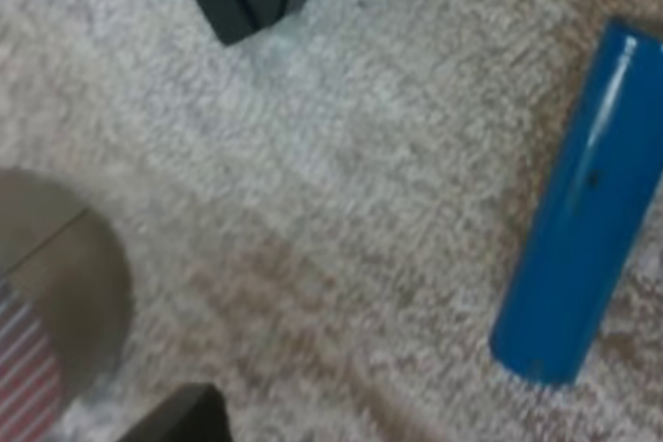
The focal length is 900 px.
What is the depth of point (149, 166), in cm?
17.5
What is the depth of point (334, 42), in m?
0.162
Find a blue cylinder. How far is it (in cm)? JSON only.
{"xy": [644, 82], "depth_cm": 14.3}
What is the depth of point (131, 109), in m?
0.171
